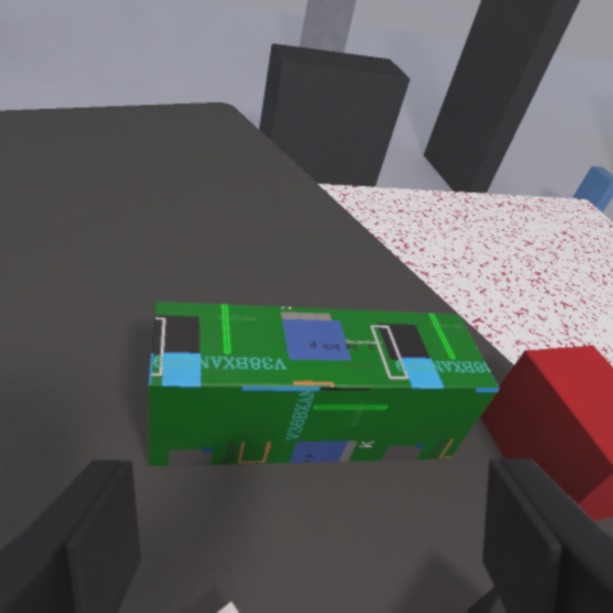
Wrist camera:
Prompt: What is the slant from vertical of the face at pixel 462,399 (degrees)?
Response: 0

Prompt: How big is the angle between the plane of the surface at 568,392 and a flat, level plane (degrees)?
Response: 1

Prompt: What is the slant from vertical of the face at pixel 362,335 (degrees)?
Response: 90

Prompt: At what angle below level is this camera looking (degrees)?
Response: 40

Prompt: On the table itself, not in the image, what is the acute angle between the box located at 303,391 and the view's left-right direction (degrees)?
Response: 9

